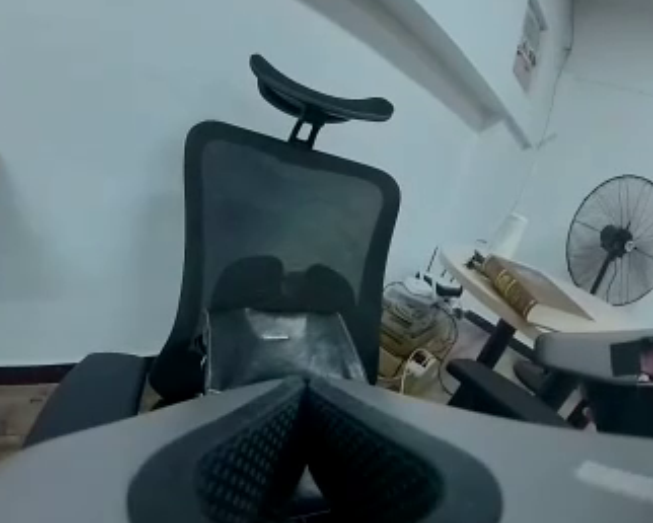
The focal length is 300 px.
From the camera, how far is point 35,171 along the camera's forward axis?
490mm

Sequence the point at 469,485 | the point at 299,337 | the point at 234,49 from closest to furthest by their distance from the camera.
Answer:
the point at 469,485, the point at 299,337, the point at 234,49

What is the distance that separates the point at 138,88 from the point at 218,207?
0.358m

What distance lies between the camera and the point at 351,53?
0.874 meters

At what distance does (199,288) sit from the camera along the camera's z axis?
52.4 cm

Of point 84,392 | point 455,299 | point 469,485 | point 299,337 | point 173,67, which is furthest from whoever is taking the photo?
point 455,299

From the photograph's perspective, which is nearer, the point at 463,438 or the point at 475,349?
the point at 463,438

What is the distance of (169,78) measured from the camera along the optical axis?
1.945 feet

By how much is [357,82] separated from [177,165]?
657mm

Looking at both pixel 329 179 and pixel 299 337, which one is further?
pixel 329 179

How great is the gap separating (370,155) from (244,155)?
0.648 metres

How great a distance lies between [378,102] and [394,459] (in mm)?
743

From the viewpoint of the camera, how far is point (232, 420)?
0.256ft

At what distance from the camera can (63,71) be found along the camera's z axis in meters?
0.439

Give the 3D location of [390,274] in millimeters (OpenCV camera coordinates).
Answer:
(337, 71, 1606)

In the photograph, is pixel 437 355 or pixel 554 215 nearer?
pixel 437 355

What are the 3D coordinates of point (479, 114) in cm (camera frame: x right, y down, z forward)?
(86.6, -80.3, 151.2)

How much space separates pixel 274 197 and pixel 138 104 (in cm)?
39.7

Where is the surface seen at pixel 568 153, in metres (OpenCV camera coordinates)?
(1.674, -0.709, 1.741)

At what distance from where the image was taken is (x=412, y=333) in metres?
1.425

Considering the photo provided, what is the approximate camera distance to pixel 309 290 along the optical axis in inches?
24.45

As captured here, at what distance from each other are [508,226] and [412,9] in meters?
0.746

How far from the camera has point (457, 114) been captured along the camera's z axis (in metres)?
1.388
